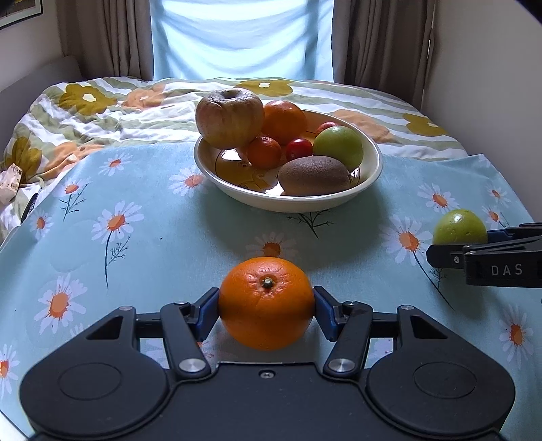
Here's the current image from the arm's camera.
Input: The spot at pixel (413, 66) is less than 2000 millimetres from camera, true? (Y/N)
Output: Y
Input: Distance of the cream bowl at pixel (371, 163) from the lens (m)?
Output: 0.245 metres
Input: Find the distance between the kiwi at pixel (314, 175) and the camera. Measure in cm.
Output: 21.0 centimetres
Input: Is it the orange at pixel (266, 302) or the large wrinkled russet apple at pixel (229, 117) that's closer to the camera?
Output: the orange
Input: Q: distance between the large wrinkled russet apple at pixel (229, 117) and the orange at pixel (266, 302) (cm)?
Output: 17.6 centimetres
